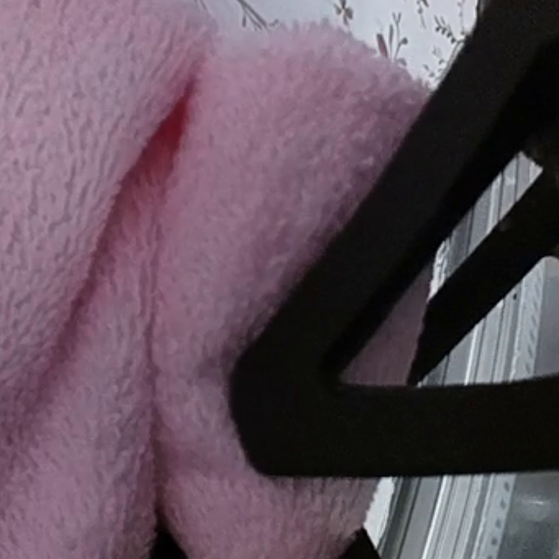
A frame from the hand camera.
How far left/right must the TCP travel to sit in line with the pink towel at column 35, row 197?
2.8 cm to the left.
